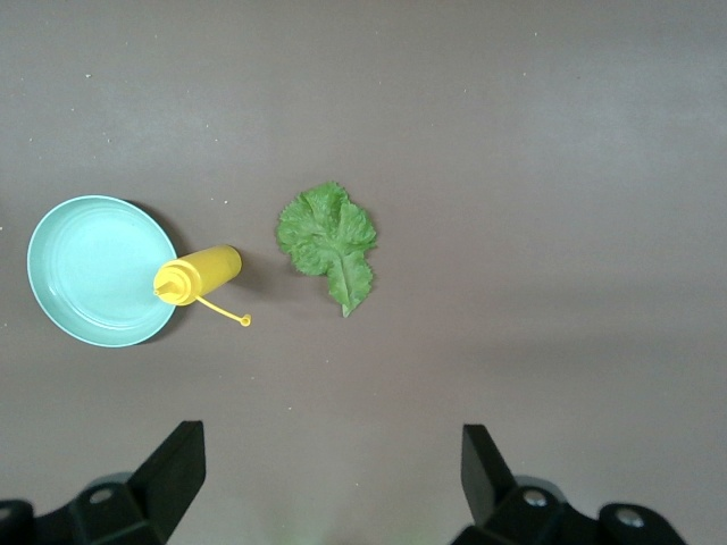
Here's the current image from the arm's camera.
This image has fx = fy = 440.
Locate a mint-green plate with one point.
(98,269)
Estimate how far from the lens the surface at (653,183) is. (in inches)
21.4 inches
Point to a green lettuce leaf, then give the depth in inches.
(329,244), 21.9 inches
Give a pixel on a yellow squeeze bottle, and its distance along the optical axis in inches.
(200,273), 17.6 inches
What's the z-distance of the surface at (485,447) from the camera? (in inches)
5.1 inches
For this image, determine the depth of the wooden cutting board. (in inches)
no wooden cutting board in this image
